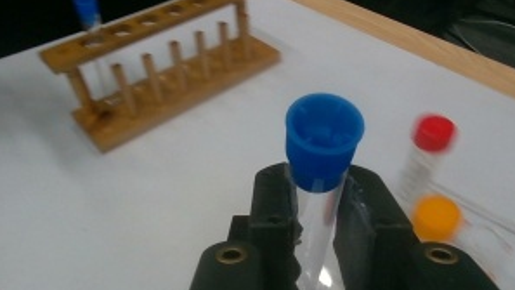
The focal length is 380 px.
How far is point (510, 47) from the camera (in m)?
1.678
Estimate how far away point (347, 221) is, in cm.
8.9
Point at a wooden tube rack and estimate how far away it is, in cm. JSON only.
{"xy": [115, 117], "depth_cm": 38.5}
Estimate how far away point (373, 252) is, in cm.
7.6
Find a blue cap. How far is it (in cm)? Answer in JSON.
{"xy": [325, 120], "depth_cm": 6.8}
